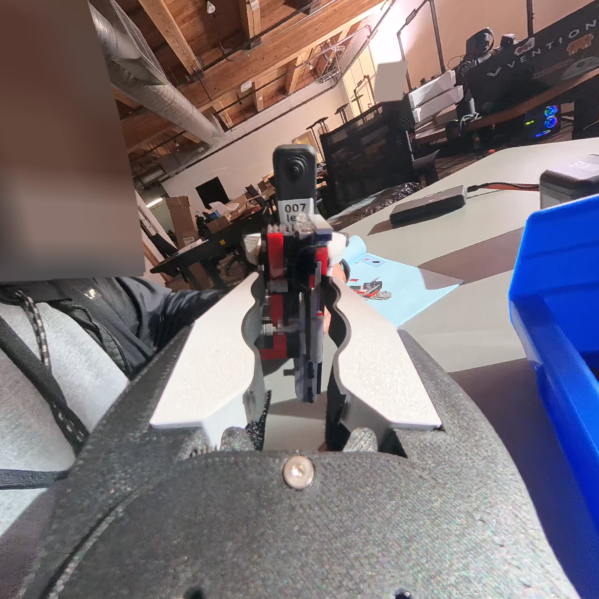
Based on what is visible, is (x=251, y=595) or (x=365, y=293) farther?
(x=365, y=293)

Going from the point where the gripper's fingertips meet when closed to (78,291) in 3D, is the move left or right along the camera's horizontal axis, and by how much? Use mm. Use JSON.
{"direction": "left", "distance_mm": 254}

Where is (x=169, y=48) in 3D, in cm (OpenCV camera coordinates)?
(-204.2, -395.0, 395.0)

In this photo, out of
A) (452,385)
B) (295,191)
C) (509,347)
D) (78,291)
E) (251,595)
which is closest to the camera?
(251,595)

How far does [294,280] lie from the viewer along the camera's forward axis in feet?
0.44

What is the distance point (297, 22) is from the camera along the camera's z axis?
4.51m

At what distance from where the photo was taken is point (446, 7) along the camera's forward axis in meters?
3.87

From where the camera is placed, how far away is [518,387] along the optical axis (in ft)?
0.56

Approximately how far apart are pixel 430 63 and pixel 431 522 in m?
5.30

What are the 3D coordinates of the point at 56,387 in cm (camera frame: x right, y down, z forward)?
(-19.6, 7.1, 20.3)

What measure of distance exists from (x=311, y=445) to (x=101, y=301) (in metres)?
0.31

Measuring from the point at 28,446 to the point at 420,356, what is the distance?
0.27 meters

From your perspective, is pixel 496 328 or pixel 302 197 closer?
pixel 496 328

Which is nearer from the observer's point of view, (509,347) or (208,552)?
(208,552)

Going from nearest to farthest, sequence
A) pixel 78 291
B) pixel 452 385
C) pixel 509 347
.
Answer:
pixel 452 385, pixel 509 347, pixel 78 291

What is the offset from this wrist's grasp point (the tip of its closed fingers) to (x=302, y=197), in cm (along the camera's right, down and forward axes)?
(0.5, -9.7, 12.2)

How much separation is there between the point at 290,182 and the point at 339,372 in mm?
240

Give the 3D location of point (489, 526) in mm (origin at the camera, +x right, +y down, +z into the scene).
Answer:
(34, 40, 45)

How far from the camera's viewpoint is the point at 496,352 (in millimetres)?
197

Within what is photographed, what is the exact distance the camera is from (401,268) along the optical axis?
1.178 ft

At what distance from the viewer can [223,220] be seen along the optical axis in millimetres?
2510

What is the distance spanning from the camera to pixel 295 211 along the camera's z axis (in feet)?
0.93

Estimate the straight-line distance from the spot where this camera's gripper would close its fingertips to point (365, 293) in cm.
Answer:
21.8

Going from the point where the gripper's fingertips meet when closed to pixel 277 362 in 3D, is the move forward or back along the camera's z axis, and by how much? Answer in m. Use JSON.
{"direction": "forward", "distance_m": 0.161}

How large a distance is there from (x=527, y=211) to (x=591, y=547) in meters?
0.37

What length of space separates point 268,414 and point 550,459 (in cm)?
20.3

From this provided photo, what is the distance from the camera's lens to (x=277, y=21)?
4493 mm
